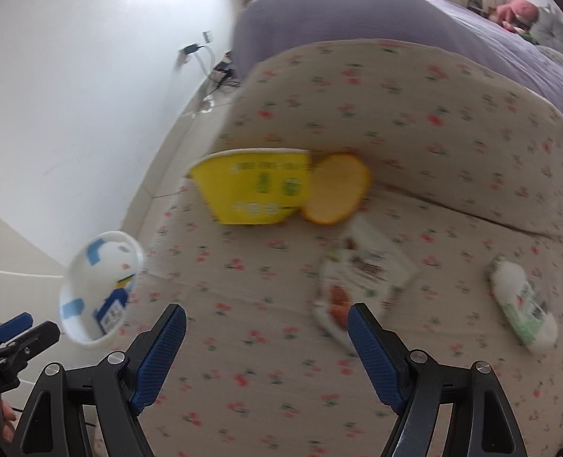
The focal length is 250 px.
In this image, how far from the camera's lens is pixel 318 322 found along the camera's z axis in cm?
19.7

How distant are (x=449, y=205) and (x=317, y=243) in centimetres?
14.6

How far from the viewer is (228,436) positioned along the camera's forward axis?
151 mm

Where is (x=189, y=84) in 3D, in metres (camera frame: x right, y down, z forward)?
(-0.448, -0.730, 1.034)

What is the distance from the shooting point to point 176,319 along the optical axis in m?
0.095

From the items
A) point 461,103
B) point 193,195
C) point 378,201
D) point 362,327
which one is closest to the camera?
point 362,327

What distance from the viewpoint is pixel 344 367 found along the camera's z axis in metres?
0.173

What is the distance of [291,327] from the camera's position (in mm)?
199

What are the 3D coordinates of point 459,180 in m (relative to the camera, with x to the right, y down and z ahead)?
(0.165, -0.047, 0.185)

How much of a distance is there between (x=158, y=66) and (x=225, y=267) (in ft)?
3.349

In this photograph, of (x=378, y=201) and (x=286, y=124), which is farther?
(x=378, y=201)

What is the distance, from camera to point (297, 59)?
0.185m

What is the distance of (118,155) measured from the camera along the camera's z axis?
0.652 m

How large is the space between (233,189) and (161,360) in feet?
0.570

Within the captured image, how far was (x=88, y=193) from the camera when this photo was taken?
1.778 ft

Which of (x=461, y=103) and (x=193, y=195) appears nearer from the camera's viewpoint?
(x=461, y=103)

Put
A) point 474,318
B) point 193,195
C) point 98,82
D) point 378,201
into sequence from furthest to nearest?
point 98,82 → point 193,195 → point 378,201 → point 474,318

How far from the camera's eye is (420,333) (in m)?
0.172

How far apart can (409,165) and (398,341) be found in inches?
6.79

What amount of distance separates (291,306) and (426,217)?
162mm

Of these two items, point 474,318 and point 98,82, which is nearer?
point 474,318

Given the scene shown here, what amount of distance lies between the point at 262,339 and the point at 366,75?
236 millimetres

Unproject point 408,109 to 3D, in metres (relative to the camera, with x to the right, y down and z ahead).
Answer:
(0.103, -0.097, 0.166)
